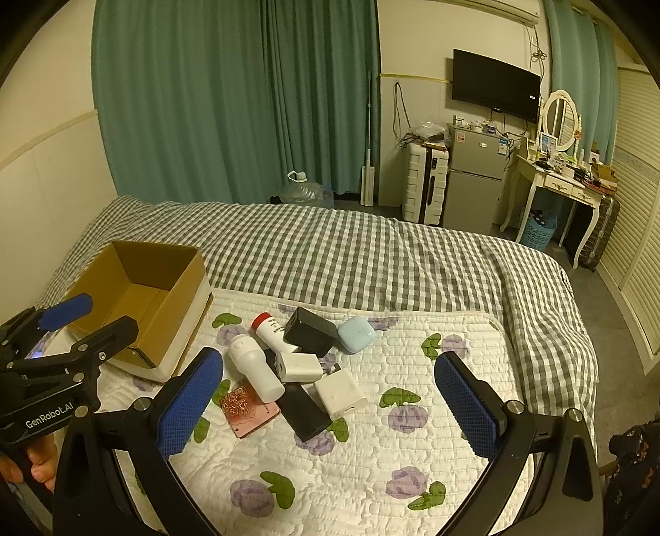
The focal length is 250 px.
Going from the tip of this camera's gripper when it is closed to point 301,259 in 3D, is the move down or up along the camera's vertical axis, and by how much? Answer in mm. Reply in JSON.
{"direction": "up", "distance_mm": 67}

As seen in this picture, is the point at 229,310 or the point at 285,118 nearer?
the point at 229,310

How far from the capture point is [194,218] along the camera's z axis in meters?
0.592

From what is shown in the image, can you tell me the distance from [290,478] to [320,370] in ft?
0.476

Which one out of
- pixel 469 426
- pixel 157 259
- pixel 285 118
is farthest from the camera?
pixel 285 118

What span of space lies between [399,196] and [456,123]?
837 millimetres

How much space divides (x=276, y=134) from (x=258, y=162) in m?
0.409

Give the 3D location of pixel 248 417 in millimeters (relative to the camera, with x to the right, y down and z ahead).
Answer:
(-100, 171, 267)

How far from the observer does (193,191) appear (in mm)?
1313

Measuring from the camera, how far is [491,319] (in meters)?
0.343

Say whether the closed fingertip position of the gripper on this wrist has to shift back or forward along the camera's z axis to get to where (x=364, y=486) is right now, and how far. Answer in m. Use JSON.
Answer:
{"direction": "forward", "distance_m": 0.068}

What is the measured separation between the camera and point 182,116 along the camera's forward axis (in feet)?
3.366

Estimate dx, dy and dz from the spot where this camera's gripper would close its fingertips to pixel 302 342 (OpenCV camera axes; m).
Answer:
(-0.037, 0.051, 0.205)

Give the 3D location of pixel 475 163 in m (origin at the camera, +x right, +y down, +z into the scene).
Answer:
(0.966, -0.755, 1.368)

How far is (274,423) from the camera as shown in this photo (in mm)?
265

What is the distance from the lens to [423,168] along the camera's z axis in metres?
1.488

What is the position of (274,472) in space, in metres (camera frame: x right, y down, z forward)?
(-0.059, 0.210, 0.210)

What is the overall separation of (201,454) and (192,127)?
152.9 cm

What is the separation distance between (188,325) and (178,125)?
1318 mm

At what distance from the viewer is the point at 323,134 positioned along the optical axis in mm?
1961

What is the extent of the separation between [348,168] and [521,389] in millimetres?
2195

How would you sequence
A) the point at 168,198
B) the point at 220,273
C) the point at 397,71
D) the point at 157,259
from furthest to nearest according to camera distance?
the point at 397,71 → the point at 168,198 → the point at 220,273 → the point at 157,259

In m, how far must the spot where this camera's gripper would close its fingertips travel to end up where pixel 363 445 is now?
0.193

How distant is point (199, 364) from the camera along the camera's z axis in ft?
0.285

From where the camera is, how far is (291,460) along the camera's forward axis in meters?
0.225

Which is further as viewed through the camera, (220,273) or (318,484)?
(220,273)

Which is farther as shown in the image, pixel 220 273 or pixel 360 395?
pixel 220 273
